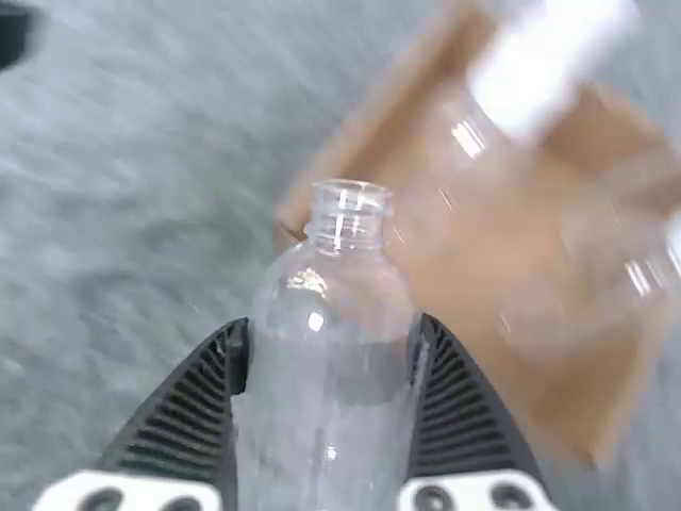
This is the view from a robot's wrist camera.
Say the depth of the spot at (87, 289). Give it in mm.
approximately 228 mm
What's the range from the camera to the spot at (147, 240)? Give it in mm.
approximately 240 mm
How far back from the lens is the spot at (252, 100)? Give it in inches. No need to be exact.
approximately 11 in
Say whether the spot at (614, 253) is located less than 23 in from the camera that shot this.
yes
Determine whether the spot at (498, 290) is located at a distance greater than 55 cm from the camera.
no
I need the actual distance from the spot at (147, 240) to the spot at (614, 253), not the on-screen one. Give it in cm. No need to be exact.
approximately 25 cm
